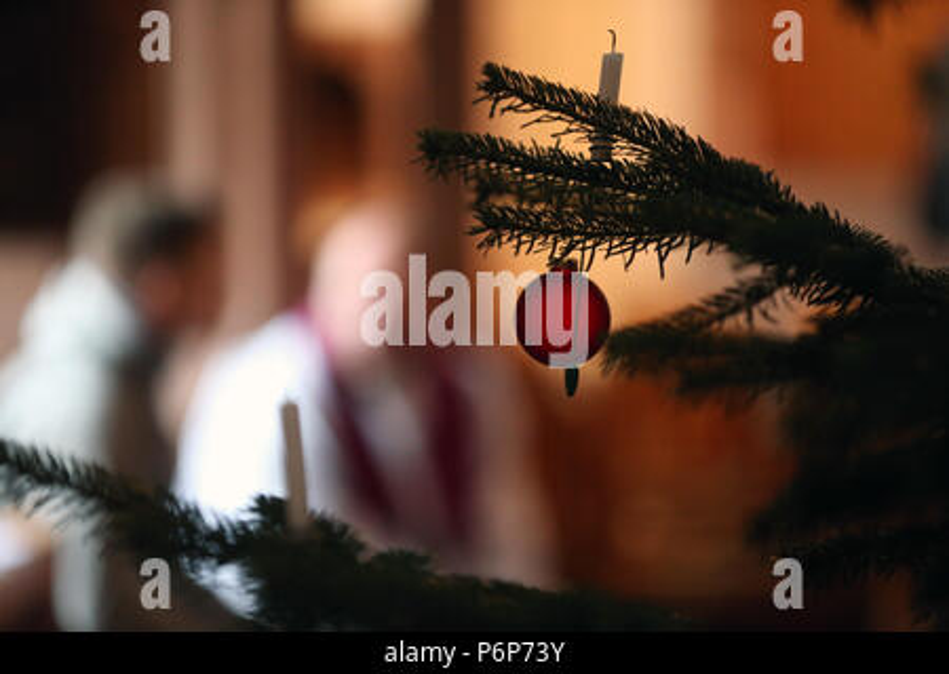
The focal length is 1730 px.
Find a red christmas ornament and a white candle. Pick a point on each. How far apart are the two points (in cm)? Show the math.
Red christmas ornament: pixel (562, 319), depth ≈ 109.6 cm
White candle: pixel (294, 464), depth ≈ 100.9 cm
Offset in the image plane ≈ 18.2 cm
Depth offset = 109.6 − 100.9 = 8.7 cm
Straight-line distance = √(offset in the image plane² + depth offset²) = √(18.2² + 8.7²) = 20.2 cm
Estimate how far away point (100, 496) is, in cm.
104.6
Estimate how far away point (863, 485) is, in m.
1.329
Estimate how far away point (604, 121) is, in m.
1.063
